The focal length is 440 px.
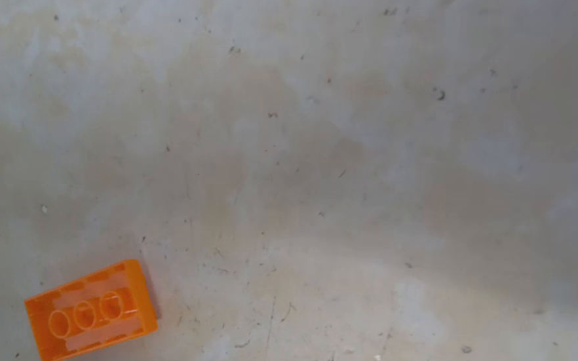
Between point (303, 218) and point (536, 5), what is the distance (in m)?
0.100

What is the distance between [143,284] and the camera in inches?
7.50

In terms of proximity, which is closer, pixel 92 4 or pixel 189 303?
pixel 189 303

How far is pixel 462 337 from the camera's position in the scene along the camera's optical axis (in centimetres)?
15.6

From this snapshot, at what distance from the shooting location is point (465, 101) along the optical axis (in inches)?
6.46

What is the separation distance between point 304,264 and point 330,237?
1.5cm

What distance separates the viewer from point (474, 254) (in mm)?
158

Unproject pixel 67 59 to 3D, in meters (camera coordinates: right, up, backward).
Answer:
(-0.105, 0.051, -0.221)

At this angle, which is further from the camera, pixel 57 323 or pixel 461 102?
pixel 57 323

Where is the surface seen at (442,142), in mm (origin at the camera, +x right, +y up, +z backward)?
(54, 11, -165)

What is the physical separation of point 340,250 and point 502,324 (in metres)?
0.063

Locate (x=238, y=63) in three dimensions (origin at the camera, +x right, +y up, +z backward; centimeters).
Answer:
(-2.1, 4.2, -19.2)

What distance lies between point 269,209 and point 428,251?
64mm

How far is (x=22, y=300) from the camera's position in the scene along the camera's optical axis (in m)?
0.223

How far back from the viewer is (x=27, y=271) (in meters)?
0.223

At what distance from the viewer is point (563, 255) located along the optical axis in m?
0.150

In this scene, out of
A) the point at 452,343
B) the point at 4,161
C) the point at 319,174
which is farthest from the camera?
the point at 4,161

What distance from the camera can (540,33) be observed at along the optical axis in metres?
0.159

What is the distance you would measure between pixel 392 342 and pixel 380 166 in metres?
0.063

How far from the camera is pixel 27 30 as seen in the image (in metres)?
0.229

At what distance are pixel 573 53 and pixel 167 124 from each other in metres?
0.151

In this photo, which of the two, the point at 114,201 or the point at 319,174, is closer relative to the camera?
the point at 319,174

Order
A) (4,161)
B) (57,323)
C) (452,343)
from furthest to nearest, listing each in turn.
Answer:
(4,161) > (57,323) > (452,343)
